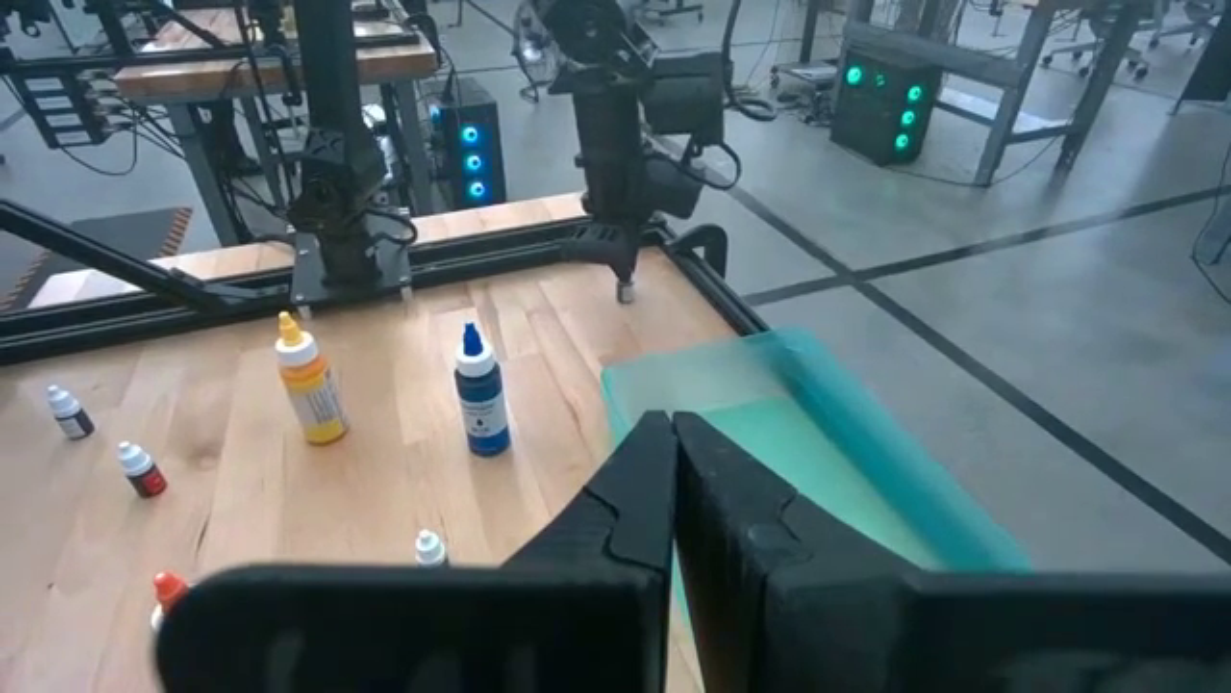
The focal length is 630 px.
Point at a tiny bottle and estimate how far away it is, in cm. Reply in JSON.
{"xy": [304, 372], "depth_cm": 47.4}
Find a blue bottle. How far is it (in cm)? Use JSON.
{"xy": [481, 387], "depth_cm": 46.6}
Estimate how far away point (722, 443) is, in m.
0.090
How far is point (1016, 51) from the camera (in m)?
3.061
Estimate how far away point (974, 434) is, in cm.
175.4
